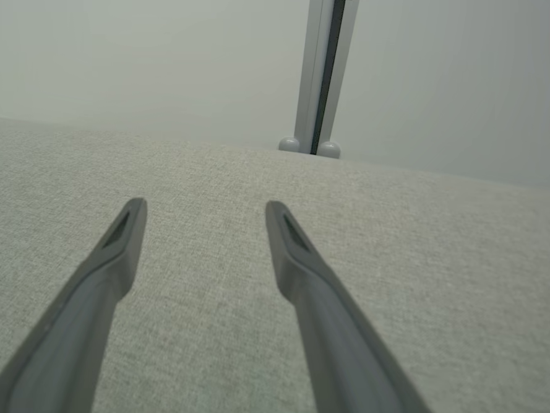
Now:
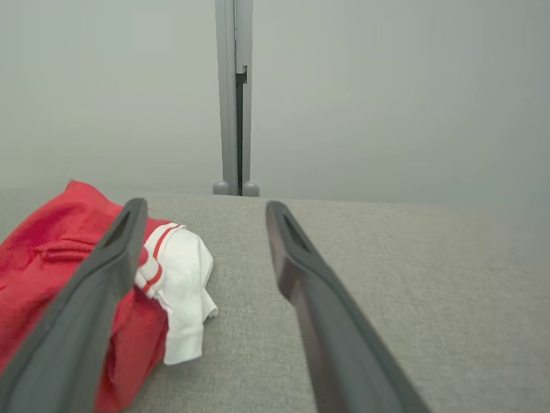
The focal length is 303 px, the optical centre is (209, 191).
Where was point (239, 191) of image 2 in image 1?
[313, 150]
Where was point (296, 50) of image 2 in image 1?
out of view
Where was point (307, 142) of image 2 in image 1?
[424, 93]
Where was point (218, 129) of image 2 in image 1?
[298, 66]
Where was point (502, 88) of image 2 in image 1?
out of view
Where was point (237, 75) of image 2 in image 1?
out of view
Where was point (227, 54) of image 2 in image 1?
out of view
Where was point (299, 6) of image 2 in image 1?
out of view
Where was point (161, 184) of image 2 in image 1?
[214, 135]
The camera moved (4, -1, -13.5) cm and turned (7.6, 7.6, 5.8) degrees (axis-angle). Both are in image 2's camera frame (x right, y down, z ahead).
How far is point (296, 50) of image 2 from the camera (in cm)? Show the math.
In image 1: out of view, so can't triangulate
Depth by eye: about 56.4 cm
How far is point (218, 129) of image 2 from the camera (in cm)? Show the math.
In image 1: (298, 66)
Lens distortion: small
With the camera's turn undone = (298, 66) rotated by (-7.6, -7.6, -5.8) degrees = (243, 108)
Shift in x = 243 - 218 = 25 px
Pixels from centre = 243 - 209 = 34 px
Depth = (focal length * move right - pixels from centre * move ahead) / shift = (303 * 4 - 34 * (-13.5)) / 25 = (1212 - (-459)) / 25 = 1671 / 25 = 66.8 cm
